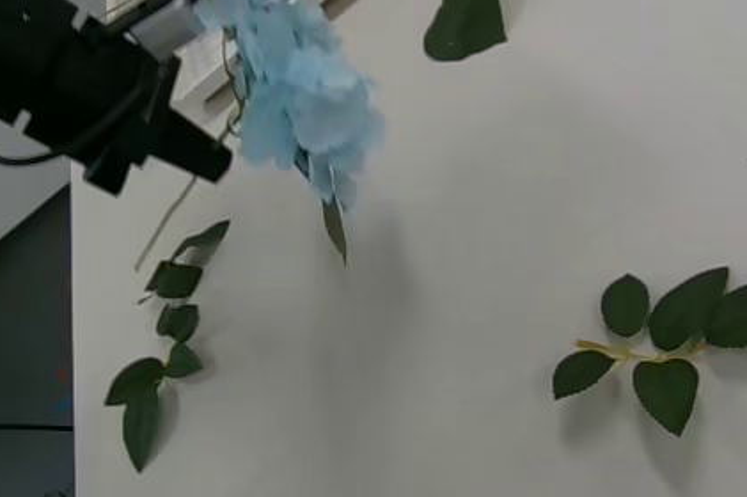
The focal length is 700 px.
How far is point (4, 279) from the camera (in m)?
2.835
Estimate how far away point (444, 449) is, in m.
0.432
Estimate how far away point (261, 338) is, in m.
0.581
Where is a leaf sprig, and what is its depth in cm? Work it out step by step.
Location: (141, 391)
Edges: (129, 453), (211, 226)
Size in the image = sqrt((211 - 129)^2 + (453 - 226)^2) = 241 px
Physical size: about 23.2 cm
Distance = focal length * physical size / size in the image = 700 * 23.2 / 241 = 67.4 cm
